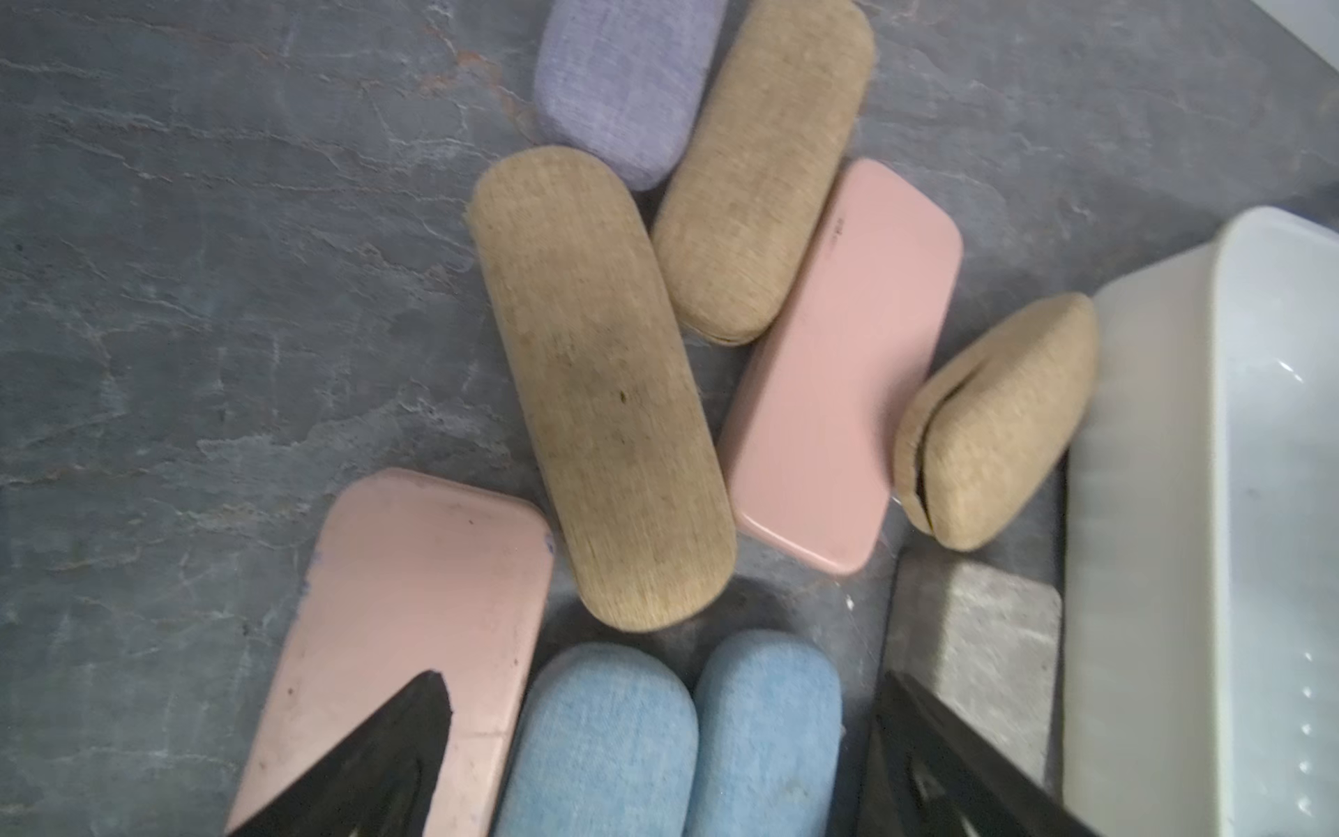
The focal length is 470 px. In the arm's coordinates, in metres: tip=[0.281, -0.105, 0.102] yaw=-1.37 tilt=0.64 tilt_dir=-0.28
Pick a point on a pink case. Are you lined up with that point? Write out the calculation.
Pink case: pixel (839, 367)
Going straight down, the gripper lands at: (602, 601)
Gap right in the picture ~ 0.096 m
Gap up in the picture ~ 0.079 m
Picture right, in the arm's axes = (cos(yaw), sin(yaw)) = (cos(-1.37), sin(-1.37)) = (0.199, -0.980)
Picture up, in the arm's axes = (-sin(yaw), cos(yaw)) = (0.980, 0.199)
Move = gap right * picture right + gap up * picture up = 0.096 * (0.199, -0.980) + 0.079 * (0.980, 0.199) = (0.097, -0.078) m
Goal = tip + move = (0.281, -0.105) + (0.097, -0.078) = (0.378, -0.183) m
Length of the move = sqrt(0.097**2 + (-0.078)**2) = 0.124 m
Lined up (within 0.02 m)? 0.124 >= 0.02, so no
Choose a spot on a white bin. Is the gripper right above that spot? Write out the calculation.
White bin: pixel (1201, 562)
Going straight down, the gripper lands at: (602, 601)
Gap right in the picture ~ 0.240 m
Gap up in the picture ~ 0.004 m
Picture right, in the arm's axes = (cos(yaw), sin(yaw)) = (cos(-1.37), sin(-1.37)) = (0.199, -0.980)
Picture up, in the arm's axes = (-sin(yaw), cos(yaw)) = (0.980, 0.199)
Move = gap right * picture right + gap up * picture up = 0.240 * (0.199, -0.980) + 0.004 * (0.980, 0.199) = (0.052, -0.234) m
Goal = tip + move = (0.281, -0.105) + (0.052, -0.234) = (0.333, -0.339) m
Length of the move = sqrt(0.052**2 + (-0.234)**2) = 0.240 m
Lined up (within 0.02 m)? 0.240 >= 0.02, so no
